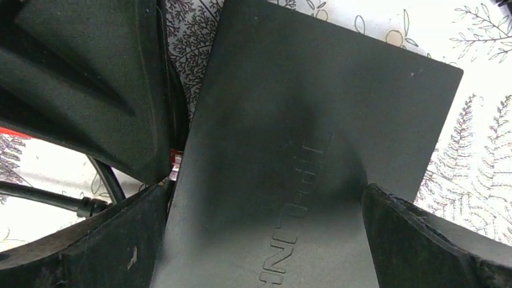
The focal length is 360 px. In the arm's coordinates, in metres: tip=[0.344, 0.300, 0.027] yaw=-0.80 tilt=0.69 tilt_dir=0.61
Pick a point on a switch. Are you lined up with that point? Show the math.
Switch: at (301, 169)
Going straight down, the gripper lands at: (264, 192)
Gap right in the picture ≈ 0.015 m
Gap up in the picture ≈ 0.009 m
Picture right, in the arm's axes = (cos(yaw), sin(yaw)) = (cos(-0.80), sin(-0.80)) = (0.697, -0.717)
Picture up, in the arm's axes = (-sin(yaw), cos(yaw)) = (0.717, 0.697)
Move = gap right × picture right + gap up × picture up = 0.015 × (0.697, -0.717) + 0.009 × (0.717, 0.697) = (0.017, -0.004) m
Goal = tip + move = (0.344, 0.300) + (0.017, -0.004) = (0.361, 0.296) m
Distance to move = √(0.017² + (-0.004)²) = 0.017 m
Lined up (within 0.02 m)? 0.017 < 0.02, so yes
